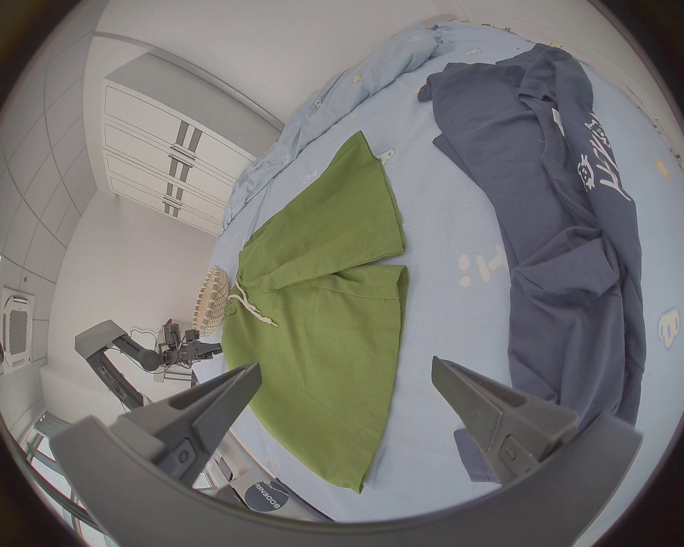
Pixel <412, 213> lies at roughly 21 centimetres from the camera.
Comparing pixel <301, 107> and pixel <206, 389>, the more distant object is pixel <301, 107>.
Comparing pixel <445, 235> and pixel <294, 181>, the more distant object is pixel <294, 181>.
The depth of pixel <298, 369> is 26 centimetres.
In this image, the depth of pixel <346, 225> is roughly 27 centimetres.
